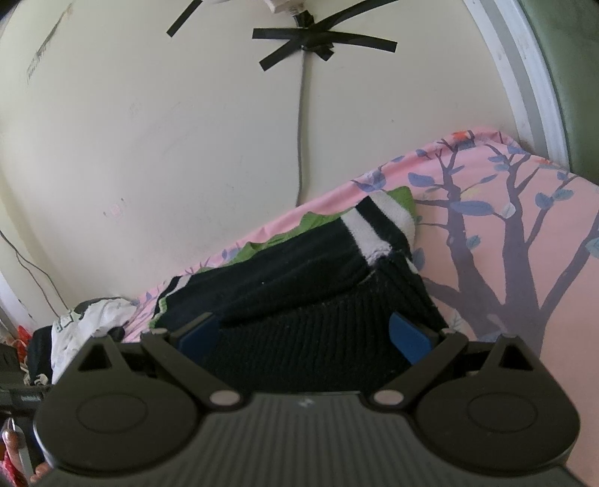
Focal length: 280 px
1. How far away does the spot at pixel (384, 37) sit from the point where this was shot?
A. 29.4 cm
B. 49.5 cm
A
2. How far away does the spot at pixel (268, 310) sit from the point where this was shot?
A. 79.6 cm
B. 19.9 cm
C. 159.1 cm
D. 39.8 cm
B
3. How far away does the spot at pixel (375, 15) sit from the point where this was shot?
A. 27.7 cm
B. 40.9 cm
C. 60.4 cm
A
